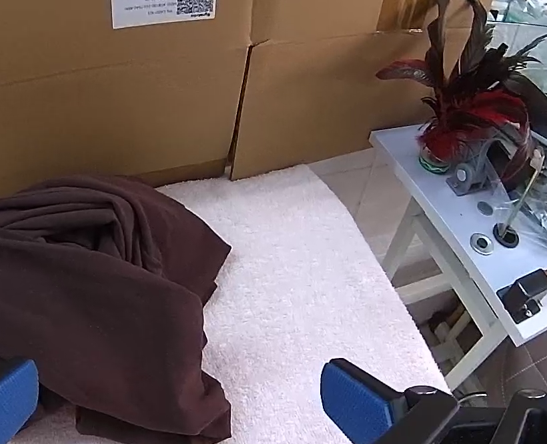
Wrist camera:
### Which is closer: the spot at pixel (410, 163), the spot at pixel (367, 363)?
the spot at pixel (367, 363)

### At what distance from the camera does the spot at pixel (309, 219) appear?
47.0 centimetres

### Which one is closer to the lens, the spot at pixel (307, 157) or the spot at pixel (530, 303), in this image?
the spot at pixel (530, 303)

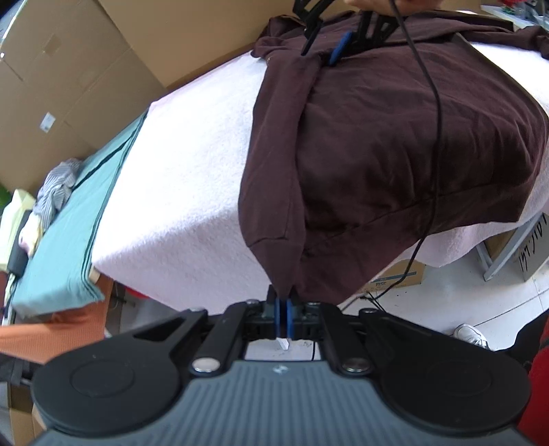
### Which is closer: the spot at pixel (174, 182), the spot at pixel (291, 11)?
the spot at pixel (174, 182)

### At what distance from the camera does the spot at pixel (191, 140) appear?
30.2 centimetres

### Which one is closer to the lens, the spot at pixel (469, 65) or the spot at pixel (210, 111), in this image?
the spot at pixel (469, 65)

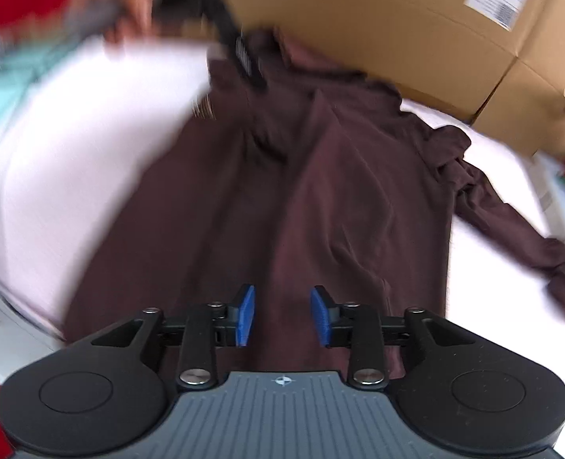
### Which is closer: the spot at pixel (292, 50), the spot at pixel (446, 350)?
the spot at pixel (446, 350)

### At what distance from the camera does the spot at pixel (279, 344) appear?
15.4 centimetres

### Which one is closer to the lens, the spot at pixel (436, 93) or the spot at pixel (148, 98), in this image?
the spot at pixel (148, 98)

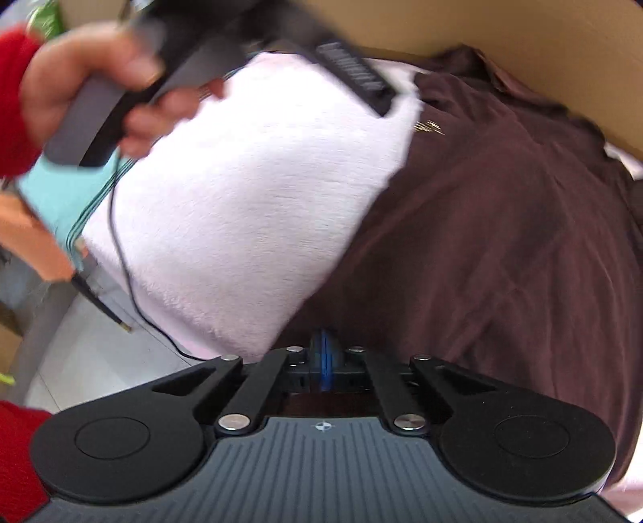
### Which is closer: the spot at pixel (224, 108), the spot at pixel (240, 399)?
the spot at pixel (240, 399)

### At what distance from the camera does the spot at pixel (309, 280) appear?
21.5 centimetres

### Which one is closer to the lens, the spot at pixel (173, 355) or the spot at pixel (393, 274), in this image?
the spot at pixel (393, 274)

